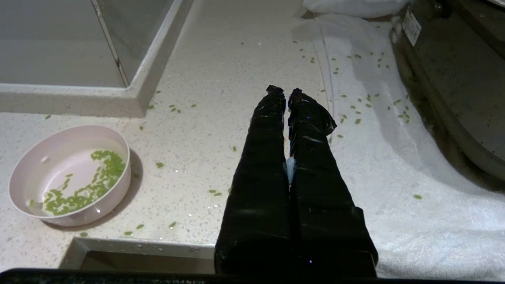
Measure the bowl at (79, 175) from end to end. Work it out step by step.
Real size ~ 12.0 cm
Edge pixels: (9, 181), (130, 172)
Size in pixels = sqrt((130 - 9)**2 + (181 - 172)**2) = 121 px
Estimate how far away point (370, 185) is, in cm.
35.5
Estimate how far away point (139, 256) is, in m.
0.329
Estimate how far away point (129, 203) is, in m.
0.336
